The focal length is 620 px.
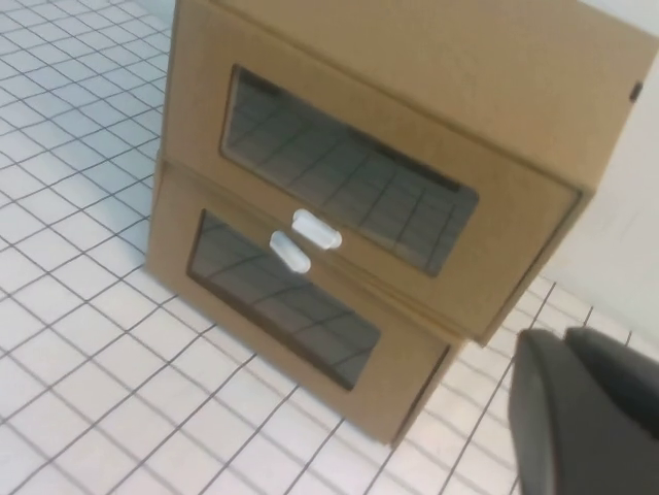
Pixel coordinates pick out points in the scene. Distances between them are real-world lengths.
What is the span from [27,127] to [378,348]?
51.1 centimetres

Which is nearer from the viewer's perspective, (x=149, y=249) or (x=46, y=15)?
(x=149, y=249)

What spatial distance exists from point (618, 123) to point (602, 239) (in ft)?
0.999

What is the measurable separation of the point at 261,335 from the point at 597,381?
0.467 metres

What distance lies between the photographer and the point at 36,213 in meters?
0.626

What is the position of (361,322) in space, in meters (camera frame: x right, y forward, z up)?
(0.031, 0.471, -0.051)

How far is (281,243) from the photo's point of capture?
0.474m

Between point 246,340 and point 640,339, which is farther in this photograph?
point 640,339

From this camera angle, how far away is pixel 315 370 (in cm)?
51.9

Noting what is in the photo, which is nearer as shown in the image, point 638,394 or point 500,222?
point 638,394

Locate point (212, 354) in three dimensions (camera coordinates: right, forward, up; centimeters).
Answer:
(-9.5, 54.4, -8.7)

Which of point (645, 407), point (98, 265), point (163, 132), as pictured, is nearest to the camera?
point (645, 407)

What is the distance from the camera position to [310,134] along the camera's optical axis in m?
0.419

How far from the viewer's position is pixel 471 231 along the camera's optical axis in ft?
1.254

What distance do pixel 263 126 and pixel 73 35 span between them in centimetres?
62.1

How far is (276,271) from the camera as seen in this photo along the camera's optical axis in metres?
0.502

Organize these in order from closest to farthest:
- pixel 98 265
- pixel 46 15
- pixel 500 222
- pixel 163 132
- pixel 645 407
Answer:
pixel 645 407
pixel 500 222
pixel 163 132
pixel 98 265
pixel 46 15

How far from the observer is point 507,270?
381 mm

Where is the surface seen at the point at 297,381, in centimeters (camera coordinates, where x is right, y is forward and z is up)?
(-2.1, 54.1, -11.0)

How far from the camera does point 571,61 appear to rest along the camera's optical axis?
1.523 ft

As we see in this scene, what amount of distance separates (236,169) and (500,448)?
324mm

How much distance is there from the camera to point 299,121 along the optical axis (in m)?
0.418

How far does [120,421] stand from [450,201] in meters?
0.299
